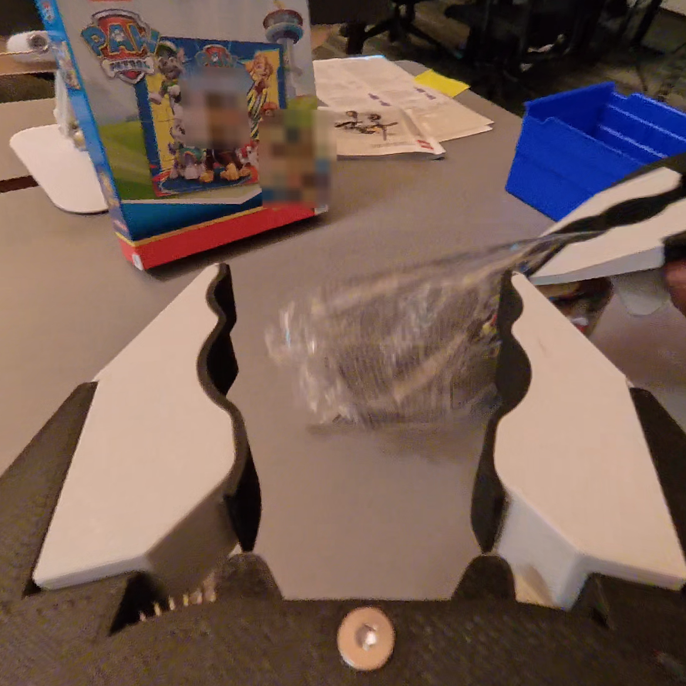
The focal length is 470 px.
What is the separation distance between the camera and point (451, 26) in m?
3.601

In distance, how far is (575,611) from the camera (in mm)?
65

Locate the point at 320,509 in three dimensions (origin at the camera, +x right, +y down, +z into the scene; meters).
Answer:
(-0.010, 0.094, 0.278)

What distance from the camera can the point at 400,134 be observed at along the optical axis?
59.7cm

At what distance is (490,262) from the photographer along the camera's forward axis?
0.763 feet

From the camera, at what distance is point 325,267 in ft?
1.376

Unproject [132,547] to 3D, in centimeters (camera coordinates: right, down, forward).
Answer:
(-2.7, 2.7, 6.6)

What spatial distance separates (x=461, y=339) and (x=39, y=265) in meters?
0.331

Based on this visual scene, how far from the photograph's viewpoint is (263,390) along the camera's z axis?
327 mm

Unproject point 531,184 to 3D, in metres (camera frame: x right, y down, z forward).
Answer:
(0.221, -0.185, 0.522)

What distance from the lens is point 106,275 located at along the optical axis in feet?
1.247

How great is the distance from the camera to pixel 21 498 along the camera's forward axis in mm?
73

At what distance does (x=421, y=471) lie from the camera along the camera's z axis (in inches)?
11.80

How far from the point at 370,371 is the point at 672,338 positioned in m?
0.344
